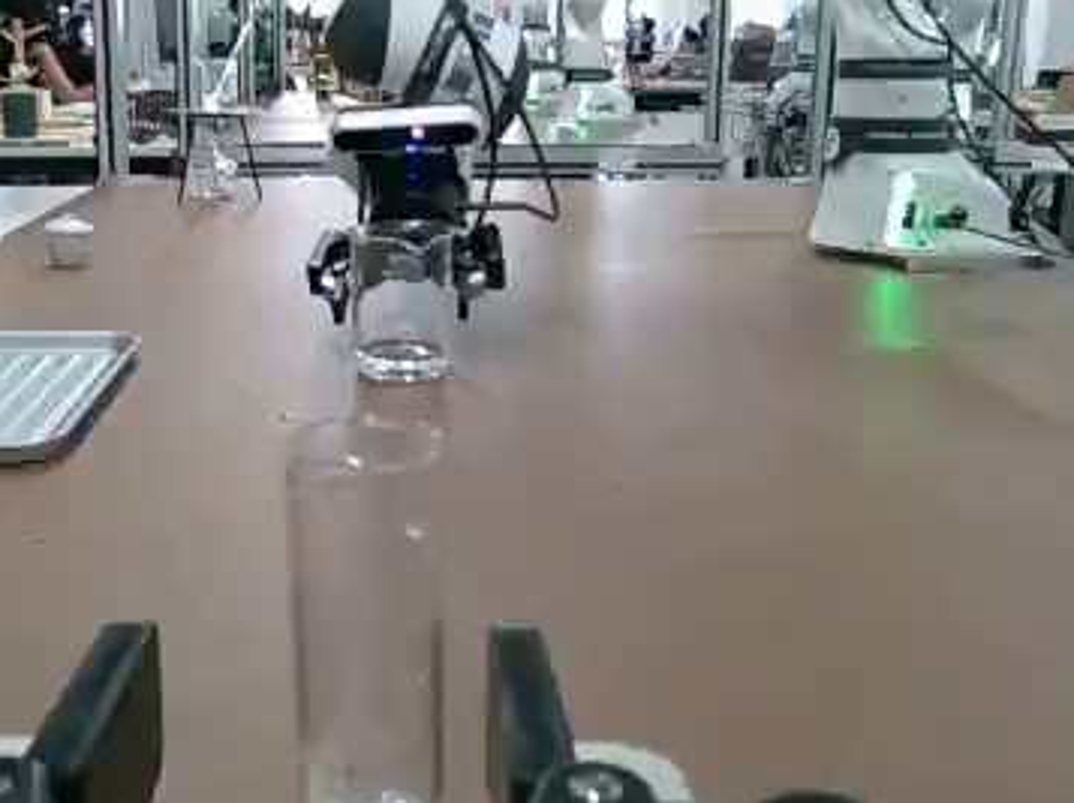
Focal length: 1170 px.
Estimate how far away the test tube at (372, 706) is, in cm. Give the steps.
Physical size ~ 1.6 cm
Opposite edges: (296, 708), (444, 705)
Size in pixels = sqrt((444 - 296)**2 + (708 - 705)**2) = 148 px
Depth = focal length * physical size / size in pixels = 1170 * 1.6 / 148 = 12.6 cm
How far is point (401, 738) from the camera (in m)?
0.127
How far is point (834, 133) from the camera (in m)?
1.255
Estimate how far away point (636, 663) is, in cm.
43.3
